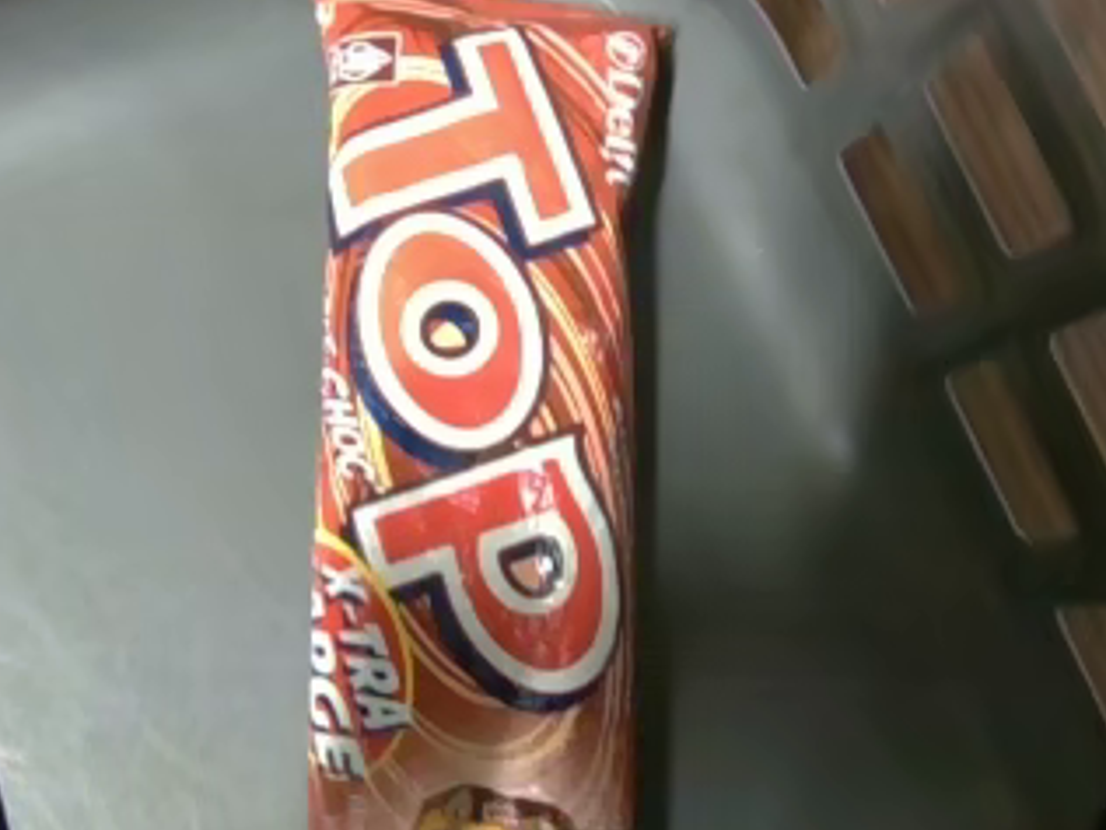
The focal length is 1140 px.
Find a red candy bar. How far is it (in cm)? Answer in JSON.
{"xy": [488, 85], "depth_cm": 15.9}
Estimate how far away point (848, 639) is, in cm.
16.7
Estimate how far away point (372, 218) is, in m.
0.156
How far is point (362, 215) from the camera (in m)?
0.156
